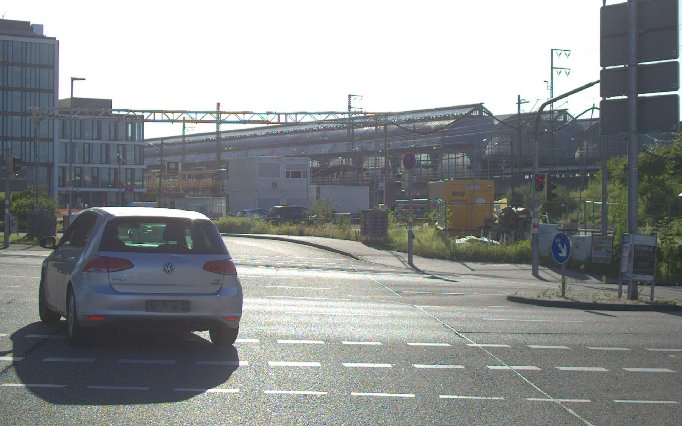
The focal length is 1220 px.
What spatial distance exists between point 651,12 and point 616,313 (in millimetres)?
6438

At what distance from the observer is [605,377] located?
11.4 m

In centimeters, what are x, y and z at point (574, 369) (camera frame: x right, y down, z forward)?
(231, 156, 1189)

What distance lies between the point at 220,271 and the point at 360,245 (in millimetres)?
35721

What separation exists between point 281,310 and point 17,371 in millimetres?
7324

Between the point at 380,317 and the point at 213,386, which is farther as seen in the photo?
the point at 380,317

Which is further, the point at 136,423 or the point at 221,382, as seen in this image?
the point at 221,382

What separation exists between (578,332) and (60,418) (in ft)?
30.5

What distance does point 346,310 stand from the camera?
18.4 metres

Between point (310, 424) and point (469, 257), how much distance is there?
3434cm

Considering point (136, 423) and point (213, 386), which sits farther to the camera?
point (213, 386)

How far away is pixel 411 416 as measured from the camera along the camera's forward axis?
347 inches

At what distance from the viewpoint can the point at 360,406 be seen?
9255 millimetres

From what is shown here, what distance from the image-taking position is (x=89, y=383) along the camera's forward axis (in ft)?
33.2

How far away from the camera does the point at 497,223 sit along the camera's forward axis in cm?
5348

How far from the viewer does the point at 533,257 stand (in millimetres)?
41961

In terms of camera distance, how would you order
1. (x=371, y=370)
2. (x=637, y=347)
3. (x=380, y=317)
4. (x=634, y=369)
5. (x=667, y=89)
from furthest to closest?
(x=667, y=89) > (x=380, y=317) > (x=637, y=347) > (x=634, y=369) > (x=371, y=370)

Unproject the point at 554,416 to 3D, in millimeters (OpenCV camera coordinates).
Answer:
(1615, 1544, 9100)

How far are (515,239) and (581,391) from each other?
1384 inches

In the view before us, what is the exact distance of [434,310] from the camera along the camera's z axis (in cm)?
1920

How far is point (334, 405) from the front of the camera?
9335mm

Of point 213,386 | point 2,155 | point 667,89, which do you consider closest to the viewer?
point 213,386

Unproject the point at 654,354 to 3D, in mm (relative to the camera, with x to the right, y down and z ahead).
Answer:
(3524, 1614, 13577)
